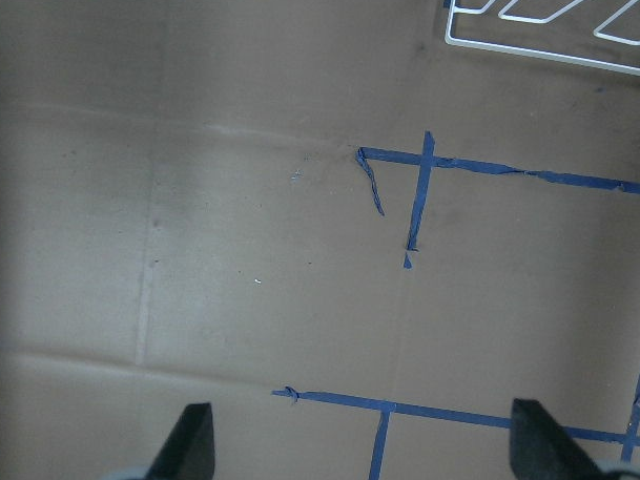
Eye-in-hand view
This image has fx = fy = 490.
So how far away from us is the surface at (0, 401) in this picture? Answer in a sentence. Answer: In this image, the depth of the surface at (0, 401) is roughly 49.6 centimeters.
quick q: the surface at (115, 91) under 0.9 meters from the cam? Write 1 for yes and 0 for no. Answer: 1
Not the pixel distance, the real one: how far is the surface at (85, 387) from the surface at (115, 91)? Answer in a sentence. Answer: In the real scene, the surface at (85, 387) and the surface at (115, 91) are separated by 29.1 centimeters, point to point.
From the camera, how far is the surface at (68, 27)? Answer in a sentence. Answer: Measured from the camera, the surface at (68, 27) is 44.8 centimeters away.
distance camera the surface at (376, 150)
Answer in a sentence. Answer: The surface at (376, 150) appears at a camera distance of 45.1 centimeters.
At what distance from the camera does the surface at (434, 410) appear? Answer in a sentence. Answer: The distance between the lens and the surface at (434, 410) is 47.9 centimeters.
